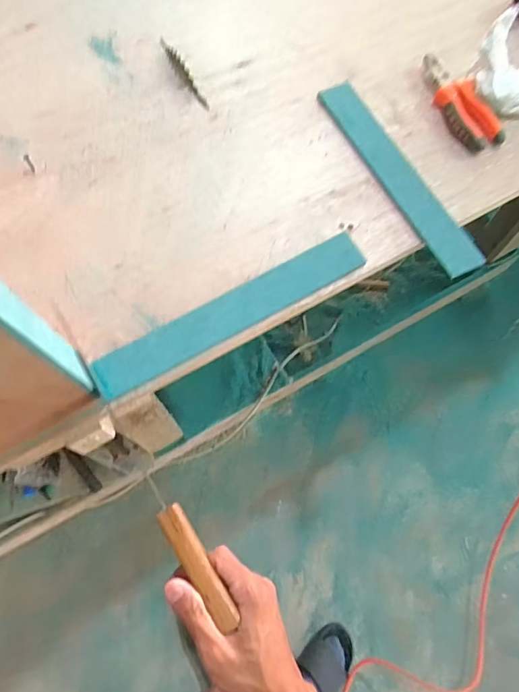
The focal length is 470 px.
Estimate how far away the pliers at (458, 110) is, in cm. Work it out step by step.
Edge pixels: (426, 54), (486, 146)
Actual size across the line of sight: about 15.8 cm
Apparent size = sqrt((486 - 426)^2 + (146 - 54)^2) = 110 px
Depth = focal length * actual size / apparent size = 470 * 15.8 / 110 = 67.5 cm
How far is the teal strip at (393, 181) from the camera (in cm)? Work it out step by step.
Edge pixels: (329, 88), (471, 272)
Actual size across the line of sight: about 31.4 cm
Apparent size = sqrt((471 - 329)^2 + (272 - 88)^2) = 232 px
Depth = focal length * actual size / apparent size = 470 * 31.4 / 232 = 63.6 cm
